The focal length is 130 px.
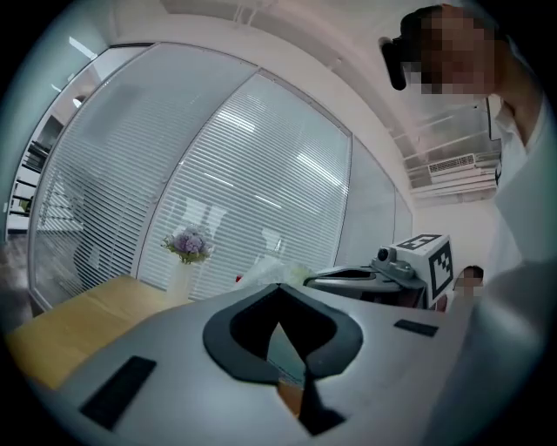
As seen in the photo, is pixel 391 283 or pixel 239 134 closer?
pixel 391 283

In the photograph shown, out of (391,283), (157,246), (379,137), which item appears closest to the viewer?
(391,283)

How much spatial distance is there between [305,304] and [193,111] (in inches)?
36.41

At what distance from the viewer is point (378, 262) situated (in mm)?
157

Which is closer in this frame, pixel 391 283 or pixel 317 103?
pixel 391 283

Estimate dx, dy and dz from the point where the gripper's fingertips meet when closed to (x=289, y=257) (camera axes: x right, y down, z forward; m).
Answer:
(0.050, 0.146, 0.605)

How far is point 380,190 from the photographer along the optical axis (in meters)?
1.248

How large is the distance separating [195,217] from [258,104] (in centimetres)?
82.2

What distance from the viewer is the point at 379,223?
46.19 inches

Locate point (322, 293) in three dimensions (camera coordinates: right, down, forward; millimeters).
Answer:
(32, 53, 86)

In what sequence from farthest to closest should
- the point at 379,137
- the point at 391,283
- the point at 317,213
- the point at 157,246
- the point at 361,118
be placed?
the point at 379,137 → the point at 361,118 → the point at 317,213 → the point at 157,246 → the point at 391,283

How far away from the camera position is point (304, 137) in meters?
0.834

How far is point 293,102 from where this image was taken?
2.736 feet

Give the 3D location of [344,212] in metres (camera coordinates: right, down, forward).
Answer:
(0.492, -0.072, 0.930)

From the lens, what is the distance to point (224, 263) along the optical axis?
573mm

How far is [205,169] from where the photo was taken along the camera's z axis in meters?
0.558

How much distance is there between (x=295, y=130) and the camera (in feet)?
2.648

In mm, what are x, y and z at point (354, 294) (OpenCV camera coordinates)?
(77, 74, 112)

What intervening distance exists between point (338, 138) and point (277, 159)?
2.410ft

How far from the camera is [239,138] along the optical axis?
2.089 ft

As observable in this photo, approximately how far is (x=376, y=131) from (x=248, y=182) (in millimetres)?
2082

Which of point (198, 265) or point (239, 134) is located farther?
point (239, 134)

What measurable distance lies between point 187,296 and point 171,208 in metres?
0.380

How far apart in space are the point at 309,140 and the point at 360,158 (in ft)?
2.133

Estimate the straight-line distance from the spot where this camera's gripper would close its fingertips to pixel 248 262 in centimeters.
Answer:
55.3

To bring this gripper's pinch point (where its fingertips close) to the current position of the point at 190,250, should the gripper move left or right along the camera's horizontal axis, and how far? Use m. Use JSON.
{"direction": "left", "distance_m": 0.249}

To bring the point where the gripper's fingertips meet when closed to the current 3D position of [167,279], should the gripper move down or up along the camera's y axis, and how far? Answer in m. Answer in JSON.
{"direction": "down", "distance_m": 0.202}
